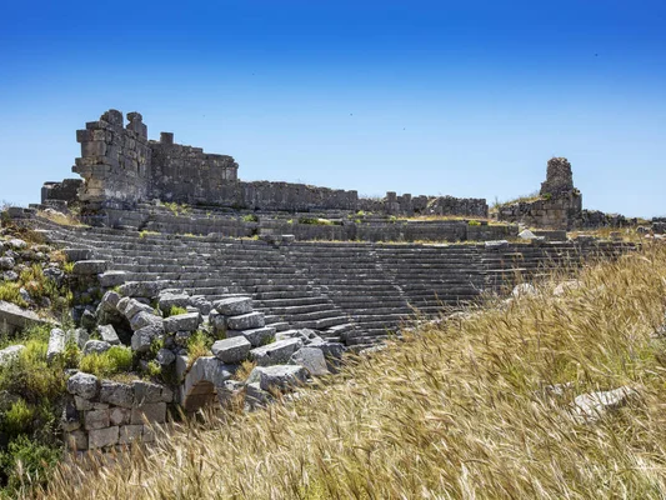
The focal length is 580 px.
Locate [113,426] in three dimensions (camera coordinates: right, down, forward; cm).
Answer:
(-341, 274, 892)

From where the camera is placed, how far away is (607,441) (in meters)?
2.40

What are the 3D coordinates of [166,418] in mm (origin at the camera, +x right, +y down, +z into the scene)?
(-2744, 2775, 9529)

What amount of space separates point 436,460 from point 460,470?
233 mm

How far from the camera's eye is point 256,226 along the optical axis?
1947cm

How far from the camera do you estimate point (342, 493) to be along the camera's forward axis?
2702 mm

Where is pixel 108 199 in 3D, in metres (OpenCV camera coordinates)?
(-6.53, -1.47, 16.73)

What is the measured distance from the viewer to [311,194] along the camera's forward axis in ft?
90.5

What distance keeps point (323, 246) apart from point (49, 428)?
1178 cm

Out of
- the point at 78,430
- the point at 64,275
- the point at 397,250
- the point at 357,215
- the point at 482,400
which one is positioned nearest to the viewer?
the point at 482,400

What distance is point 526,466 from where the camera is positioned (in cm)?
235

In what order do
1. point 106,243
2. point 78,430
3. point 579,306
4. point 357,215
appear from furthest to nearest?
point 357,215, point 106,243, point 78,430, point 579,306

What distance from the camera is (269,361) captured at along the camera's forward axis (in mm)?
8578

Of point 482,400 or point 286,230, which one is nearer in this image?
point 482,400

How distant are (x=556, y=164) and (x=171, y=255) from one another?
23.2 meters

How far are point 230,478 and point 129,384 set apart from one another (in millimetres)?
6532

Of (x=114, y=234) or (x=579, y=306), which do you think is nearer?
(x=579, y=306)

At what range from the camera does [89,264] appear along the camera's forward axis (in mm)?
11692

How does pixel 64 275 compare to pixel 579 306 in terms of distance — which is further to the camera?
pixel 64 275

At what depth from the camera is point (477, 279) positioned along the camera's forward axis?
18259 millimetres

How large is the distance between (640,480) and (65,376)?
858 centimetres

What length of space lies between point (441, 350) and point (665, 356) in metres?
1.70

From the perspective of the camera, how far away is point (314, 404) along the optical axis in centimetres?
435
